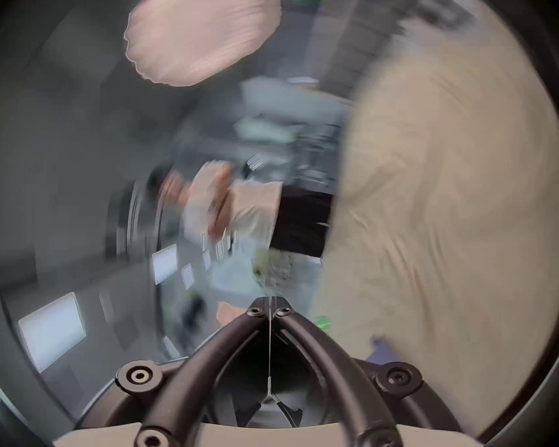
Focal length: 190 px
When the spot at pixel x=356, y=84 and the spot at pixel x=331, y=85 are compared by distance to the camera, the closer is the spot at pixel x=356, y=84.
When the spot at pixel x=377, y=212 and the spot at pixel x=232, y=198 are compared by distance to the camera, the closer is the spot at pixel x=377, y=212.
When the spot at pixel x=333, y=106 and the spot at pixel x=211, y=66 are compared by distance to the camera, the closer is the spot at pixel x=211, y=66.
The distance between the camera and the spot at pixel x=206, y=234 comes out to 107.9cm.
